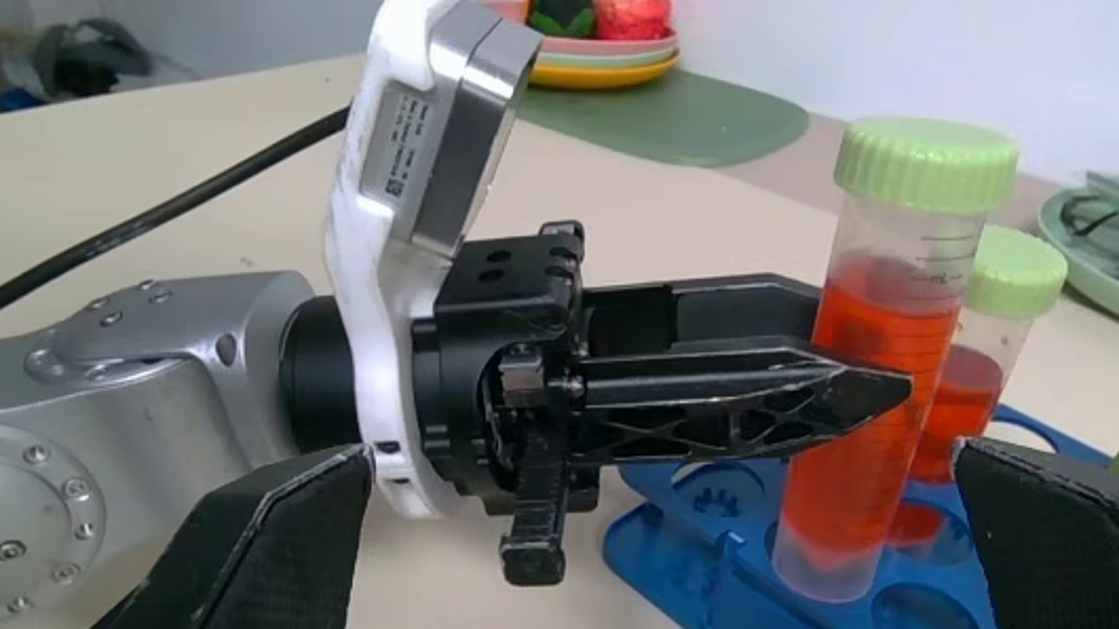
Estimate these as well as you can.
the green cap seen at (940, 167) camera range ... 6 in
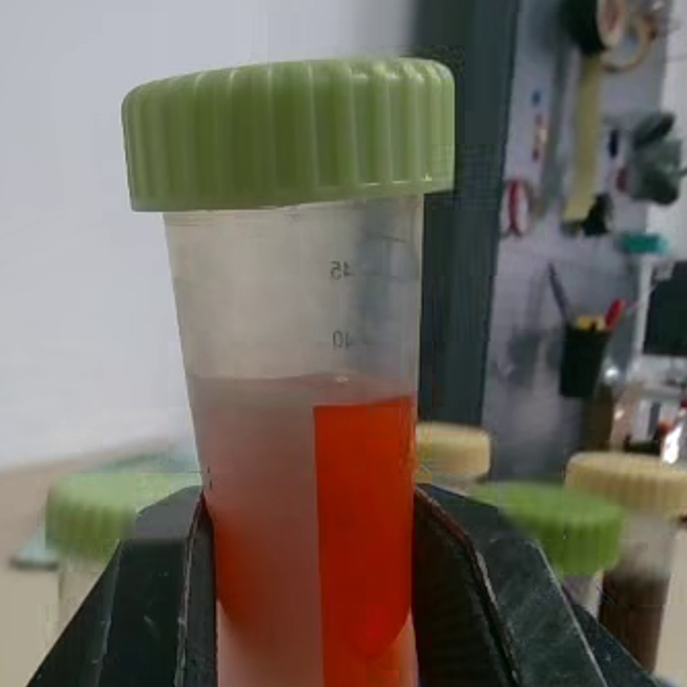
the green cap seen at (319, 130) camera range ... 3 in
